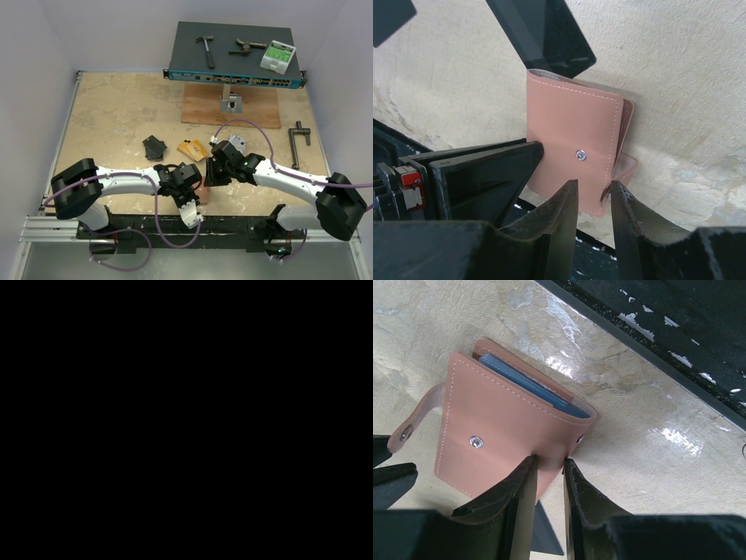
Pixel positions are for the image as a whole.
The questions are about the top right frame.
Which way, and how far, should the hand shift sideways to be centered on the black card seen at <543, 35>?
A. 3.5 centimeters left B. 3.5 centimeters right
A
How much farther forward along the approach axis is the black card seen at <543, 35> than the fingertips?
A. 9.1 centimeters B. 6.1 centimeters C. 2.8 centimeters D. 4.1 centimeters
A
